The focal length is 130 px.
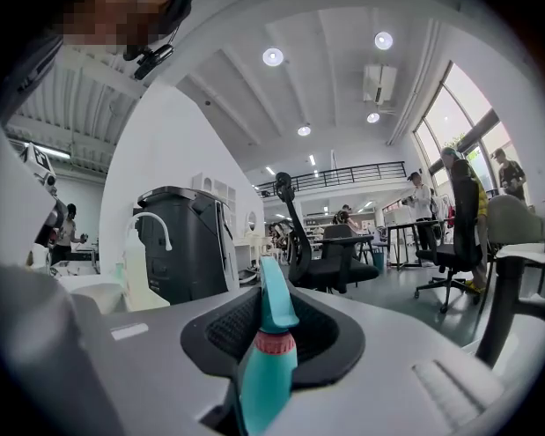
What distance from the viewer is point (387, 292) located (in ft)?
3.55

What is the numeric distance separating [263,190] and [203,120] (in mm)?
4946

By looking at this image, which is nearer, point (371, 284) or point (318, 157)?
point (371, 284)

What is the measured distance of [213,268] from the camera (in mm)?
851

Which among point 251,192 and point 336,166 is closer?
point 251,192

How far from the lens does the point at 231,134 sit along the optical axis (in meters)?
5.94

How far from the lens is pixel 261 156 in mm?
7131

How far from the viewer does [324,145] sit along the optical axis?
5.85 metres

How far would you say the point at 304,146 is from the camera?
6.23 m

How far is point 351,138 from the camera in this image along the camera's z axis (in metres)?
5.25

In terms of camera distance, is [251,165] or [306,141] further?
[251,165]

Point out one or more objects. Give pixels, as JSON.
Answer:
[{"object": "spray bottle", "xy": [263, 366]}]

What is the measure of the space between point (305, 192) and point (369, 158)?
3493mm

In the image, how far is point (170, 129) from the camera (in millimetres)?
1734

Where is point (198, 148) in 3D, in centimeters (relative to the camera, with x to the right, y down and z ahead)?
(-152.2, -143.5, 236.6)

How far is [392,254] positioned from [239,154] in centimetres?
838.2

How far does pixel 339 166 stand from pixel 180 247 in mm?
6777

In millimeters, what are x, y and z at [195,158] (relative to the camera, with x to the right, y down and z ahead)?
(-1516, -1171, 2312)
